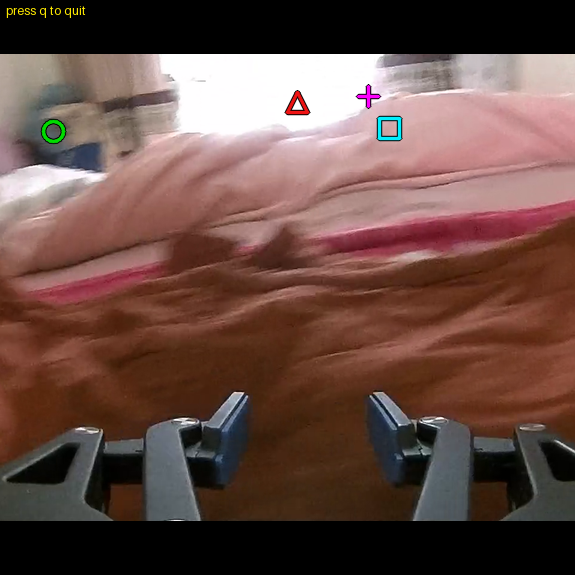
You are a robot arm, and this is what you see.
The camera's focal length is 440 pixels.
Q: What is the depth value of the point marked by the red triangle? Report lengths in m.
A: 2.83
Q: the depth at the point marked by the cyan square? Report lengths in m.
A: 0.84
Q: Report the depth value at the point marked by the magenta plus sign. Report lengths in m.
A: 2.44
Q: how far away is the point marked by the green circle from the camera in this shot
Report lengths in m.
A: 2.19
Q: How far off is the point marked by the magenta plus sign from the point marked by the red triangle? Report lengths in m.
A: 0.57
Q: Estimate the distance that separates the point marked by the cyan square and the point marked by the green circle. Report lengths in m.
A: 2.11
